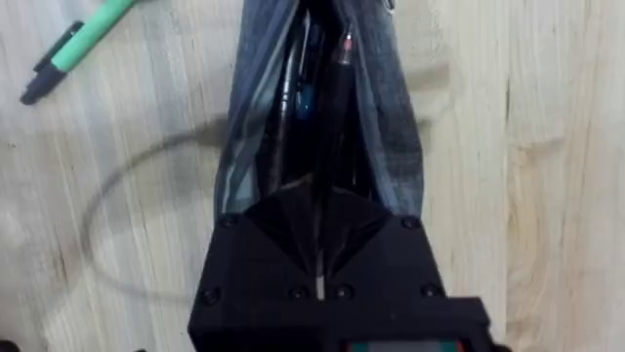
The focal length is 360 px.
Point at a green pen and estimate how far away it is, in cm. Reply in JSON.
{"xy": [83, 35], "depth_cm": 22.4}
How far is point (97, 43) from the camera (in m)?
0.232
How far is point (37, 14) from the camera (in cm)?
22.6
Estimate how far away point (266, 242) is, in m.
0.145
